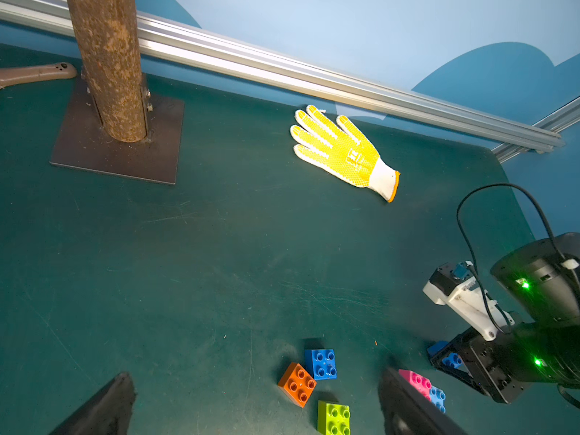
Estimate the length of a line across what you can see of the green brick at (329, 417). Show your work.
Actual size: about 3.7 cm
Edges: (317, 417), (349, 417)
Size in pixels = 349 - 317 = 32 px
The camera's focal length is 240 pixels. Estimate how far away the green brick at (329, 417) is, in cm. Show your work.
Depth = focal length * actual size / size in pixels = 240 * 3.7 / 32 = 27.8 cm
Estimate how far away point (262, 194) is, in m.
0.369
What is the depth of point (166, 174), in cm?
33.2
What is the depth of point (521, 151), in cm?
59.9
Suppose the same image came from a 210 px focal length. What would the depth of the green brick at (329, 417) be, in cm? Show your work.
Depth = focal length * actual size / size in pixels = 210 * 3.7 / 32 = 24.3 cm
